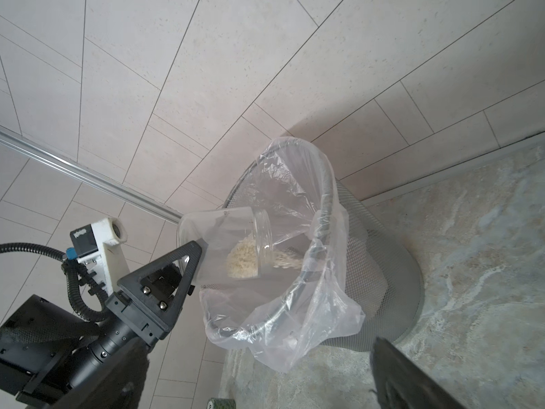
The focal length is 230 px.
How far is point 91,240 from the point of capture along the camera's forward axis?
0.889 ft

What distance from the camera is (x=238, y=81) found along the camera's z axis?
37.1cm

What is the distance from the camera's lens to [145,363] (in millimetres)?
87

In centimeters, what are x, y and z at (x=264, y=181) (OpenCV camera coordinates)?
(-1.6, -3.5, 38.7)

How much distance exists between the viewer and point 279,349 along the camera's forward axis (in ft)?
0.787

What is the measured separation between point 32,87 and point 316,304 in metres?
0.636

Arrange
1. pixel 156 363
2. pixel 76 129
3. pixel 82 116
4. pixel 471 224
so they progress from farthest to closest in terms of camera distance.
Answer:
pixel 156 363 → pixel 76 129 → pixel 82 116 → pixel 471 224

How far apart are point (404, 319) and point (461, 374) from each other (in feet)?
0.267

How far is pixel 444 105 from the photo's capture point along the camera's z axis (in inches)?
14.60

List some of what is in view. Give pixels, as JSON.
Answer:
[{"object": "bin", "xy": [393, 269]}]

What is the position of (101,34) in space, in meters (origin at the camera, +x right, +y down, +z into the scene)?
(-0.254, -0.235, 0.333)

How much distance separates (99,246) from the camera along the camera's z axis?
27.1cm

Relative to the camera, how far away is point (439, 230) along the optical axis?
16.02 inches

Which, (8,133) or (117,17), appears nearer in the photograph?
(117,17)

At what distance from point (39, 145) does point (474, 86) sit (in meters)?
0.922

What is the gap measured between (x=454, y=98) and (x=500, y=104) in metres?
0.060

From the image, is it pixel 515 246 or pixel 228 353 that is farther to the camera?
pixel 228 353

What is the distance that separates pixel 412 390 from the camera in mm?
68
